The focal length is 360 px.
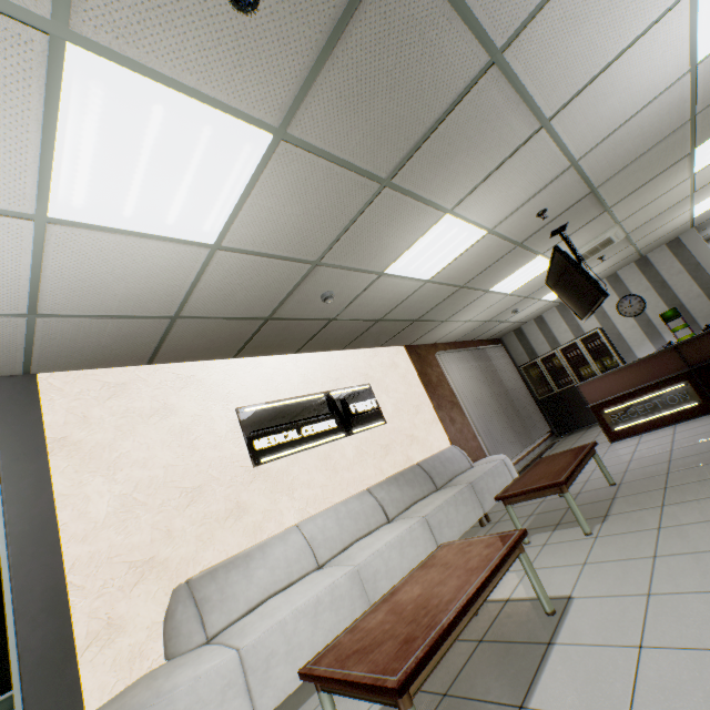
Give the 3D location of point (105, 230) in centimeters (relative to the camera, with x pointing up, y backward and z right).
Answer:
(78, -221, -155)

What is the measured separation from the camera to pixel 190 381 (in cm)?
418

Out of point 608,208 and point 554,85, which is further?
point 608,208

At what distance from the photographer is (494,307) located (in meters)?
7.55

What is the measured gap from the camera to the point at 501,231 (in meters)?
4.38

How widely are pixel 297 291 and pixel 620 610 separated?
355 cm

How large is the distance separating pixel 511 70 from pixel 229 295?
9.07ft

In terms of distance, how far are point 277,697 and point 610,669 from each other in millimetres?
2145

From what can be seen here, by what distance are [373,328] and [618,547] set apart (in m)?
3.95

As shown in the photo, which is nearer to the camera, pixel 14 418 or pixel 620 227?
pixel 14 418

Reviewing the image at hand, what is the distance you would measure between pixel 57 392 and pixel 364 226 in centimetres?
324

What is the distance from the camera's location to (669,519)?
3.02 meters

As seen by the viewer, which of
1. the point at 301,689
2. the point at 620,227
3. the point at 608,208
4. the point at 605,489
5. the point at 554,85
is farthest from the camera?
the point at 620,227

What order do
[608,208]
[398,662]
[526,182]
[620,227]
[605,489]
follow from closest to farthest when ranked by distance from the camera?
[398,662] → [526,182] → [605,489] → [608,208] → [620,227]

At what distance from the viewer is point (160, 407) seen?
3826 mm

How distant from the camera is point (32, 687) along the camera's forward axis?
7.93ft

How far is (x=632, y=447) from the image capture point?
5707mm

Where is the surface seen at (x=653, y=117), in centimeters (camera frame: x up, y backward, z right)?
(230, -343, 289)

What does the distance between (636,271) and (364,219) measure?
898 cm

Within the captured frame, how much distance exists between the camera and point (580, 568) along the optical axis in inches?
113

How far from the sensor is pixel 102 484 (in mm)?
3203

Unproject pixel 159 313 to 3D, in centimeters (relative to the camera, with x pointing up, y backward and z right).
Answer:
(37, -317, -175)
